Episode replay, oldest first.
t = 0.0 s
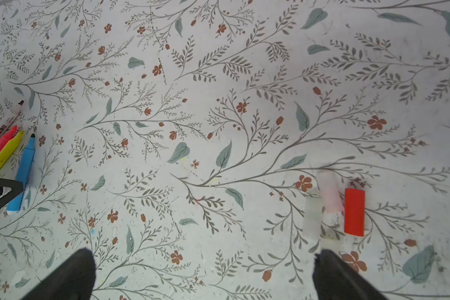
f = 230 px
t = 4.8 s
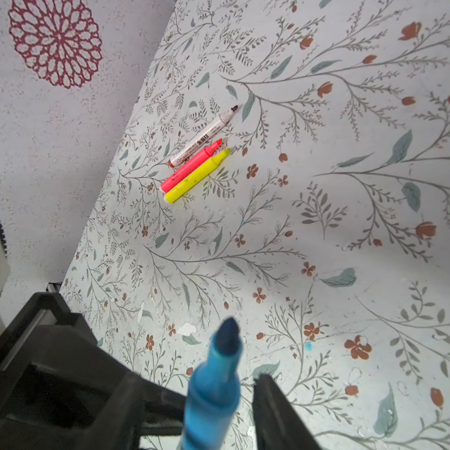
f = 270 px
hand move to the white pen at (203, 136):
1.2 cm to the right, 3.3 cm up, 33.6 cm forward.
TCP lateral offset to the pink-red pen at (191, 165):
0.6 cm to the left.
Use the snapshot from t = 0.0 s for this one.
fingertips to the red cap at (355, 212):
17.8 cm.
